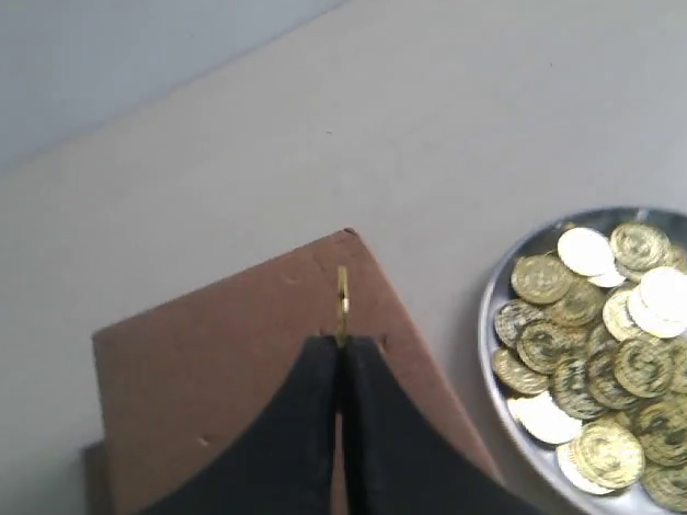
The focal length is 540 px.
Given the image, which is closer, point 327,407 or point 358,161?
point 327,407

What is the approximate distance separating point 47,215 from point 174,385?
11.35 inches

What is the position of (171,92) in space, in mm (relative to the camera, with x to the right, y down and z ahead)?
(-169, -162, 524)

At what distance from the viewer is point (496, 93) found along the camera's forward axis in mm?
471

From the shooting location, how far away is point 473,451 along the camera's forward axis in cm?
20.7

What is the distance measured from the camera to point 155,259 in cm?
40.7

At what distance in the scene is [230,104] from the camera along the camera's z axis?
505 mm

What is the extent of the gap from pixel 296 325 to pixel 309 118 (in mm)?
287

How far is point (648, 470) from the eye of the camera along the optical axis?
0.963 feet

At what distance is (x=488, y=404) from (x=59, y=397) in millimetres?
266

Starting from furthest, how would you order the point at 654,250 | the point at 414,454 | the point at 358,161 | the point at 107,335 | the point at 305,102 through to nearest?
the point at 305,102 > the point at 358,161 > the point at 654,250 > the point at 107,335 > the point at 414,454

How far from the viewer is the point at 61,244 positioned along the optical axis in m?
0.424

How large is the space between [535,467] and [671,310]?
136mm

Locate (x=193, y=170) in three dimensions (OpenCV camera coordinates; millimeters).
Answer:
(-129, -75, 459)

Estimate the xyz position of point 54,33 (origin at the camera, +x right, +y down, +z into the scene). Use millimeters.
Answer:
(-235, -182, 433)

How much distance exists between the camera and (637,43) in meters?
0.486

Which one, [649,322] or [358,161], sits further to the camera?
[358,161]

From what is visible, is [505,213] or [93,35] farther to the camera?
[93,35]

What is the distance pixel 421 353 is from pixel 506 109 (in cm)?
30.4

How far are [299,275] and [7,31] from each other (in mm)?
340

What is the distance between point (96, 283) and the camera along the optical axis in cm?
39.9

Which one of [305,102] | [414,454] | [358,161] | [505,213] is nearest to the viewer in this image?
[414,454]

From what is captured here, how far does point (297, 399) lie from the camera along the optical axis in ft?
0.289
